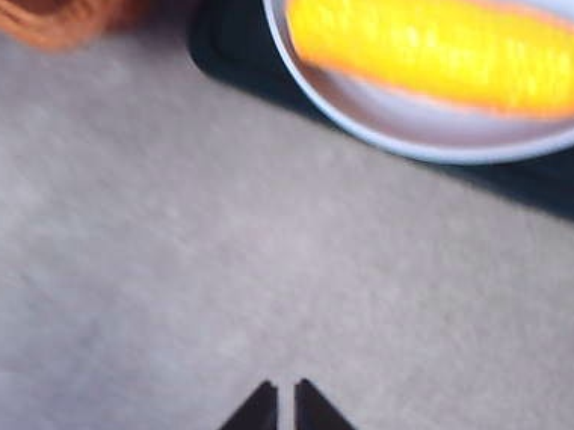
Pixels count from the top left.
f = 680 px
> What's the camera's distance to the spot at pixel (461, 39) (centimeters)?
The camera is 26.3 cm from the spot at pixel (461, 39).
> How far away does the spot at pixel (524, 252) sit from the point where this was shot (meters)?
Somewhere near 0.280 m.
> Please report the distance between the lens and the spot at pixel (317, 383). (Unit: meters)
Somewhere near 0.295 m.
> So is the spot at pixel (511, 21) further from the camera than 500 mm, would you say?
No
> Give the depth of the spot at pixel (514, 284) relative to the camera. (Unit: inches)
It's roughly 11.0 in from the lens.
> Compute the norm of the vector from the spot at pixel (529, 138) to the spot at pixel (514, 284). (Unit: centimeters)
Best guess: 5.9 cm.
